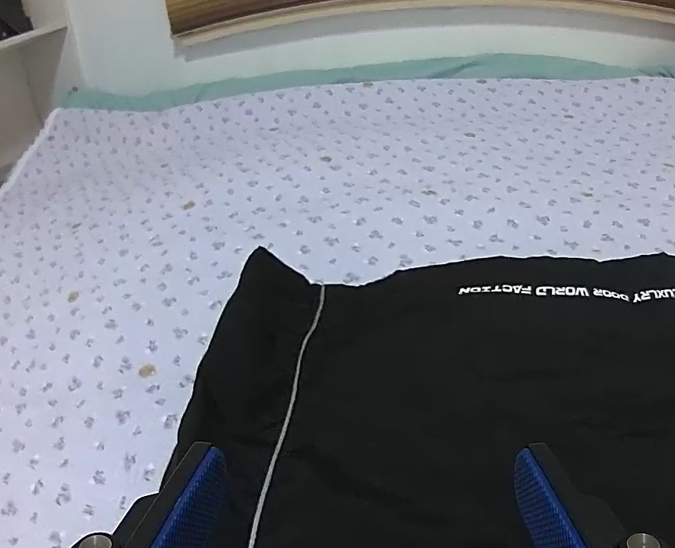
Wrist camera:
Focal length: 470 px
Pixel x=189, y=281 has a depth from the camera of 529 mm.
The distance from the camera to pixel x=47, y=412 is 394 mm.
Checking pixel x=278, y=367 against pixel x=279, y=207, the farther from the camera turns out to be pixel x=279, y=207.
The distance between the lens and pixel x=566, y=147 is 684 mm.
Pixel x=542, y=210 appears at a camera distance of 544 mm.
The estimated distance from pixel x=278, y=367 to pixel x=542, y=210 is 396 mm.
